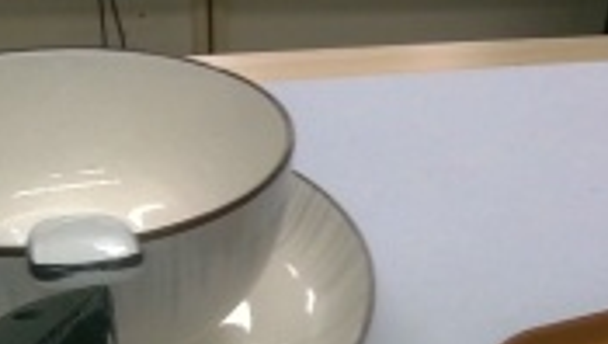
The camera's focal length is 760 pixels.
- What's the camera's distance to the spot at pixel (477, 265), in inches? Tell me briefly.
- The spot at pixel (477, 265) has a depth from the camera of 11.0 in.
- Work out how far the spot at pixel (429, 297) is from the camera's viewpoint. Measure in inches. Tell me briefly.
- Relative to the camera, the spot at pixel (429, 297) sits at a depth of 10.3 in.
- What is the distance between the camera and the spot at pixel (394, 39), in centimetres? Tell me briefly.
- The depth of the spot at pixel (394, 39) is 164.0 cm.
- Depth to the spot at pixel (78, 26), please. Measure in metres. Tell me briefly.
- The range from the camera to the spot at pixel (78, 26) is 1.393 m.
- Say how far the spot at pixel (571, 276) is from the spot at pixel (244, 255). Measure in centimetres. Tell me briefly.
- distance from the spot at pixel (571, 276) to the spot at pixel (244, 255) is roughly 15.1 cm
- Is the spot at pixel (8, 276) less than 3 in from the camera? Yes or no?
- No.
